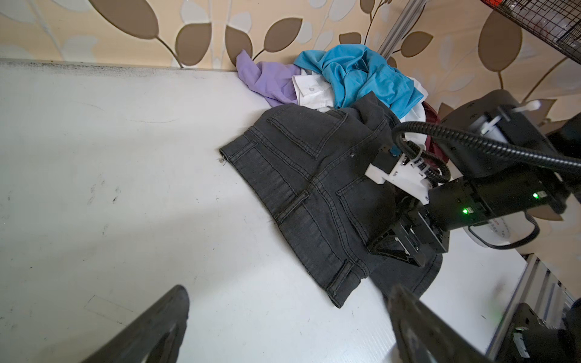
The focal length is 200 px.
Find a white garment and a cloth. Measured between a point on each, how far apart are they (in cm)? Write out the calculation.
White garment: pixel (315, 95), depth ~ 51.0 cm
Cloth: pixel (358, 72), depth ~ 52.5 cm
Gap across the image ~ 12.8 cm
Depth gap = 52.5 - 51.0 = 1.5 cm
Total distance = sqrt(gap across the image**2 + depth gap**2) = sqrt(12.8**2 + 1.5**2) = 12.9 cm
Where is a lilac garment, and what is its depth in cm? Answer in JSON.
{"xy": [267, 77], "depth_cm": 50.9}
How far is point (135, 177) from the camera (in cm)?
29.2
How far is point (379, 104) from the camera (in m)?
0.464
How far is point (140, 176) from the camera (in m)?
0.294
